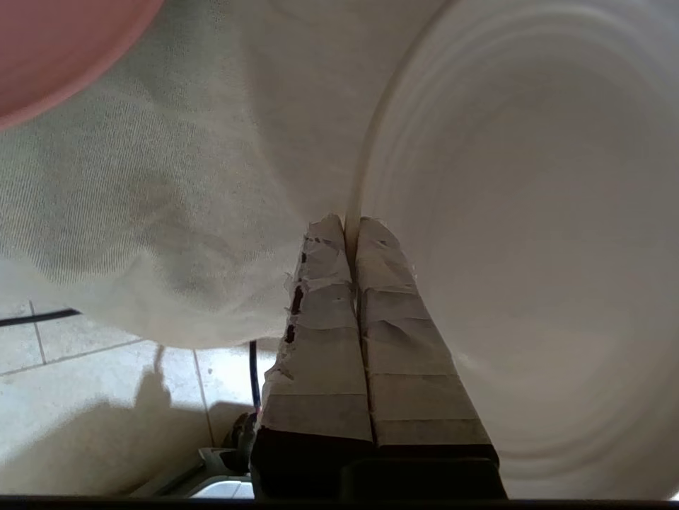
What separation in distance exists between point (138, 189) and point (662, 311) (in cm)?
22.5

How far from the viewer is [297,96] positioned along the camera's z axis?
0.601 ft

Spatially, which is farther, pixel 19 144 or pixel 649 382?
pixel 649 382

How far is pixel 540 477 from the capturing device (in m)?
0.185

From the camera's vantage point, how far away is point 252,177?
18.3 centimetres

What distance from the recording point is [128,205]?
170 mm

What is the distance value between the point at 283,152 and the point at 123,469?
61.3cm

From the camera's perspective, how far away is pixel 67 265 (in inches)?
6.51

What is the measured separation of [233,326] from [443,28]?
152 mm

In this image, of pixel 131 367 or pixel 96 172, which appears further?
pixel 131 367

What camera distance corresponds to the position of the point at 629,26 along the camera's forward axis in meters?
0.169

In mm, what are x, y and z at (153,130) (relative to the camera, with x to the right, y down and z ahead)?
(-69, -46, 168)

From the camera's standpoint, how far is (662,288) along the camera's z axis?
20.6cm

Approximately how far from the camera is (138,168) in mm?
168

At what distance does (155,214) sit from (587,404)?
7.65 inches

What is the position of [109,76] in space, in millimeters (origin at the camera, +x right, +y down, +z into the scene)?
(-79, -61, 153)

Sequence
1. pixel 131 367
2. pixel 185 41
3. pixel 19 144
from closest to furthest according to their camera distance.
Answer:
pixel 19 144 → pixel 185 41 → pixel 131 367

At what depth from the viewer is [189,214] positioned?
0.181 meters

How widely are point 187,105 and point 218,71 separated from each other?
17 millimetres

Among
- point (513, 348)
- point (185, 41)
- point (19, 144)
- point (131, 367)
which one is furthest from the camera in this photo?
point (131, 367)

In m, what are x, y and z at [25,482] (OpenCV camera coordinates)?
(-0.402, 0.291, 0.557)

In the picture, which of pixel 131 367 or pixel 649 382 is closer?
pixel 649 382

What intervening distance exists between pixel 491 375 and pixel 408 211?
0.078m
